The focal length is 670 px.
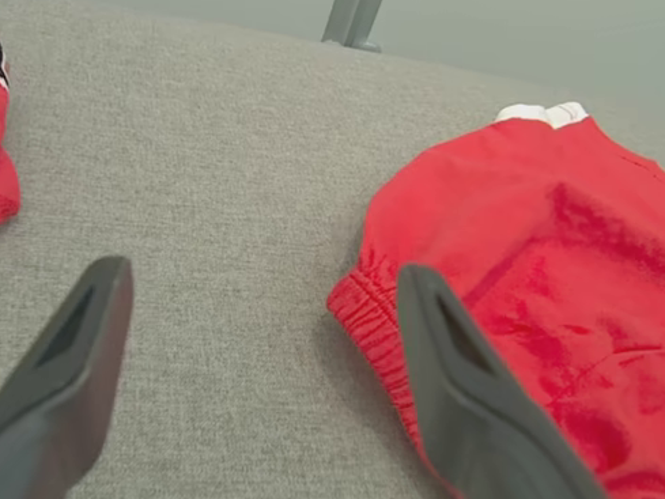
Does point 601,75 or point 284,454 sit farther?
point 601,75

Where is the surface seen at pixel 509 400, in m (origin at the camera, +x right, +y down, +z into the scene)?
(0.020, 0.017, 0.078)

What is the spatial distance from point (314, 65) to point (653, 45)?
2.297ft

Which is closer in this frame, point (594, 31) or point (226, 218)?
point (226, 218)

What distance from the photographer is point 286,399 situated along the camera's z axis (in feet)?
0.704

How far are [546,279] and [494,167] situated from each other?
57mm

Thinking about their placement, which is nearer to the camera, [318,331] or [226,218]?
[318,331]

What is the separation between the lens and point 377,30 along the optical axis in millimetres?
813

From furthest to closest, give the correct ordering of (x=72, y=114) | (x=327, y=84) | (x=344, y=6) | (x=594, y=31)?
(x=594, y=31), (x=344, y=6), (x=327, y=84), (x=72, y=114)

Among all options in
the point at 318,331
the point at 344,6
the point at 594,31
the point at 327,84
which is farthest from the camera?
the point at 594,31

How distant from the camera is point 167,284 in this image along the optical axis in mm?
231

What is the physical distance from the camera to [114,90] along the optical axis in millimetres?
312

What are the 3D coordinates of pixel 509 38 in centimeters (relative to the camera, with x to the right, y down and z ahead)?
(22.0, -26.7, 87.0)

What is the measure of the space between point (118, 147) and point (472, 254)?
5.97 inches

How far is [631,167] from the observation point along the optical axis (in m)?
0.409

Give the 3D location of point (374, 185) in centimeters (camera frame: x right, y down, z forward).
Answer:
(1.9, -3.0, 31.6)

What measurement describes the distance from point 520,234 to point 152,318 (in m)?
0.137

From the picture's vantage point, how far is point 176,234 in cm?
25.0

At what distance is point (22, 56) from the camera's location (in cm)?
31.1

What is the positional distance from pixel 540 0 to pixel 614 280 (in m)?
0.652

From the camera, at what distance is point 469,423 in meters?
0.079

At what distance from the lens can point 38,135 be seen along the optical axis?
10.49 inches

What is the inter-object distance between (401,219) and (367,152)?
0.297 feet
